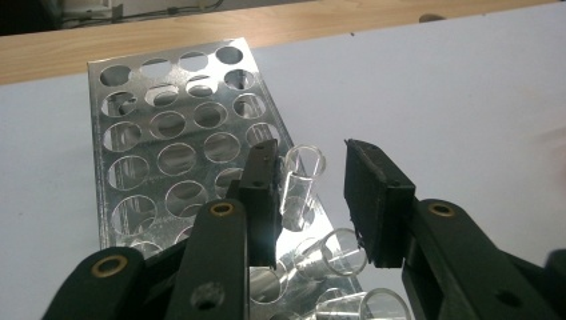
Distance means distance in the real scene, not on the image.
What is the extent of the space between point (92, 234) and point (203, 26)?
0.266 metres

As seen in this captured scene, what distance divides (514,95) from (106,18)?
161.4 centimetres

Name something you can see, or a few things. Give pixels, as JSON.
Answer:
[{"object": "clear tube", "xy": [299, 183]}]

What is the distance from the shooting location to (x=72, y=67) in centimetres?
30.0

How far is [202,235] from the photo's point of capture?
0.065 metres

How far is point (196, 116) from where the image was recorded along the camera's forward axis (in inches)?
6.48

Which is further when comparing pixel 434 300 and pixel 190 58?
pixel 190 58

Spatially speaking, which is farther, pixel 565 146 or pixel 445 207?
pixel 565 146

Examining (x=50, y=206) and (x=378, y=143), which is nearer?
(x=50, y=206)

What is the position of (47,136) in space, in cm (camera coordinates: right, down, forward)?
(-19.1, -1.9, 23.2)

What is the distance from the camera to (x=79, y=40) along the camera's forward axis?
322 mm

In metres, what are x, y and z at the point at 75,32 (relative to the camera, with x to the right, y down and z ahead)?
(-0.237, -0.146, 0.328)

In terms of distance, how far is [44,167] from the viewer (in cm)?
21.9

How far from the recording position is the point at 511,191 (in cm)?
24.6

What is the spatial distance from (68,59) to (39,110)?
90mm

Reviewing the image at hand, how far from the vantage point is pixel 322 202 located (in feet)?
0.737

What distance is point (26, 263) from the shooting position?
184 mm

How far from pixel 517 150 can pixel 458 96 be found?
74mm
